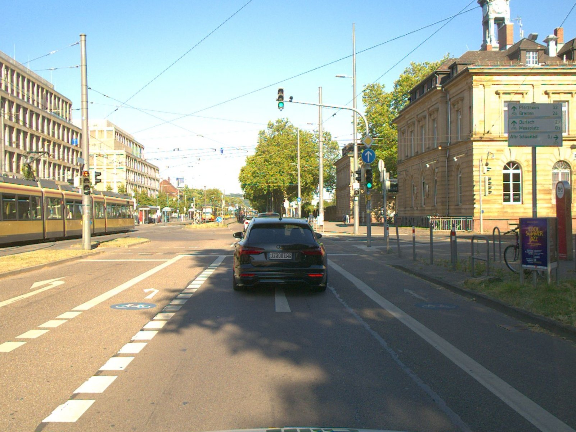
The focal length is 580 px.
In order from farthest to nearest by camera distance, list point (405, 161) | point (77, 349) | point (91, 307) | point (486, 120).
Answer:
point (405, 161), point (486, 120), point (91, 307), point (77, 349)

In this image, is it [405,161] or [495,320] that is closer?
[495,320]

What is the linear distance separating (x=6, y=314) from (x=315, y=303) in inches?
194

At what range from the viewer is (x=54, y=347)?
21.7 feet

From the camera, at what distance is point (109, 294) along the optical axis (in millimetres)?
10881

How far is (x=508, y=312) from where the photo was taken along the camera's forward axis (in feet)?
30.1

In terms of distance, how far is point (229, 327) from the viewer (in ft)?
25.7

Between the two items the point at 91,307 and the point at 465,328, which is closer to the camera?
the point at 465,328

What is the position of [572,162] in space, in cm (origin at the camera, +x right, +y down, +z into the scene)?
(1914, -340, 3923)

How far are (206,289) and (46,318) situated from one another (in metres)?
3.72

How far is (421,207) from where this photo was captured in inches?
1953

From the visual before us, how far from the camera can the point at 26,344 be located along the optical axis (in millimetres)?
6702

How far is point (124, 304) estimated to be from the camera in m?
9.71

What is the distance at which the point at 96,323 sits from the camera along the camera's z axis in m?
8.08

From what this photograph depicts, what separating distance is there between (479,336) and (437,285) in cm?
517

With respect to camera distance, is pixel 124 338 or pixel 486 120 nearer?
pixel 124 338

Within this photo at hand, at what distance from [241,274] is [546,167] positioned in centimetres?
3405

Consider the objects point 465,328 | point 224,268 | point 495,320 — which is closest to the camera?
point 465,328

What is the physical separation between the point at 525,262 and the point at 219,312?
5662 mm

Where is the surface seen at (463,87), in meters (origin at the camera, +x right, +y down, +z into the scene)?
(12.21, -8.55, 40.60)

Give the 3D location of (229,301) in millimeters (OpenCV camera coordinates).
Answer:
(-1027, 1430, 10148)

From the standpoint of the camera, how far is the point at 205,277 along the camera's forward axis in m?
13.8

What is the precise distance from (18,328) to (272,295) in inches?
183
